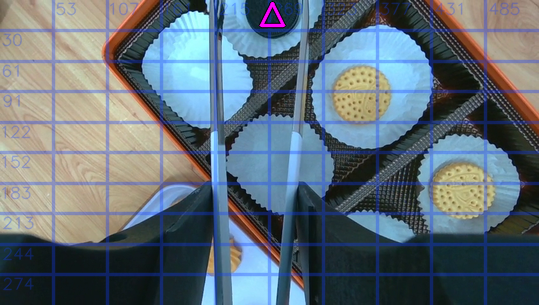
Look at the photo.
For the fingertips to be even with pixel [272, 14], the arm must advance 0.152 m.
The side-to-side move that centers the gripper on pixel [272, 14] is 0.010 m to the right.
